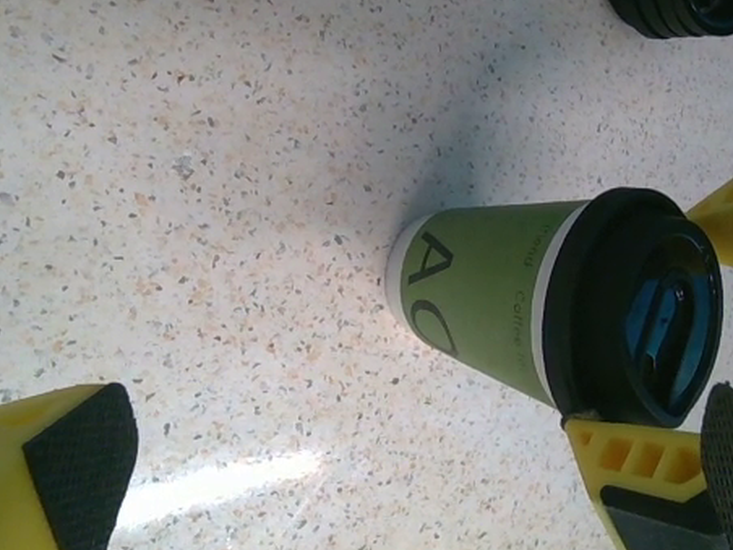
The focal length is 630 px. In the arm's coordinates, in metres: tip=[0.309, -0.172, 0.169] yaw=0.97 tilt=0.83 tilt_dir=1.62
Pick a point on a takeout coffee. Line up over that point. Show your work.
Takeout coffee: pixel (490, 300)
Spot straight below the gripper: (115, 286)
Gap right in the image ~ 0.102 m
Gap up in the image ~ -0.005 m
Image right, in the arm's axes = (cos(yaw), sin(yaw)) = (cos(0.97), sin(0.97)) = (0.565, 0.825)
Image up, in the arm's axes = (-sin(yaw), cos(yaw)) = (-0.825, 0.565)
Move = gap right * image right + gap up * image up = 0.102 * (0.565, 0.825) + (-0.005) * (-0.825, 0.565) = (0.062, 0.081) m
Goal = tip + move = (0.309, -0.172) + (0.062, 0.081) = (0.371, -0.091) m
Length of the move = sqrt(0.062**2 + 0.081**2) = 0.102 m
Lined up already (within 0.02 m)? 0.102 >= 0.02, so no
